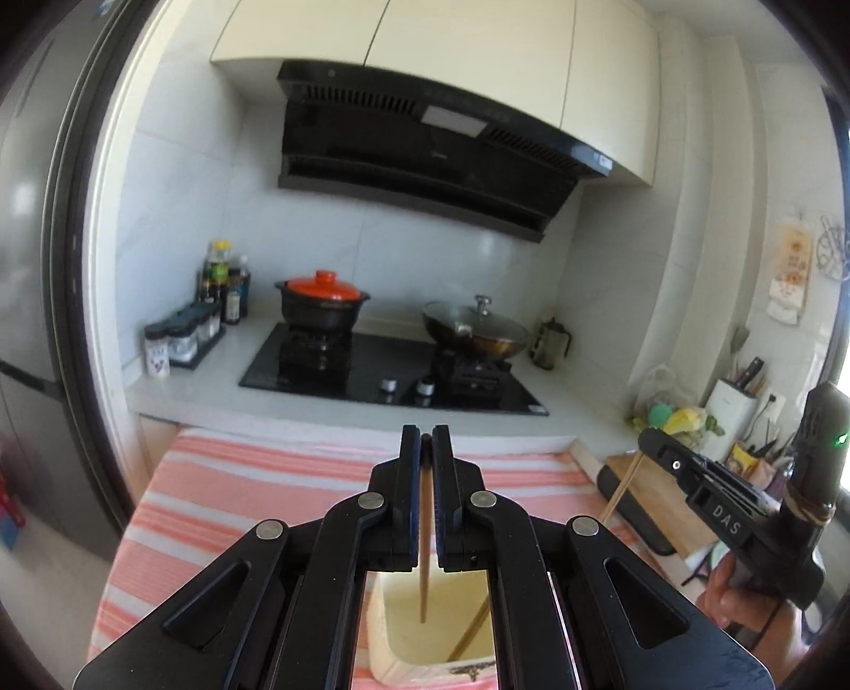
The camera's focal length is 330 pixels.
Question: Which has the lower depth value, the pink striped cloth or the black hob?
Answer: The pink striped cloth.

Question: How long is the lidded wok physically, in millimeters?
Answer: Around 293 mm.

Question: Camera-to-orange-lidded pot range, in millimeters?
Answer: Around 728 mm.

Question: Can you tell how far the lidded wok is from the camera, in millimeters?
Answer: Around 775 mm.

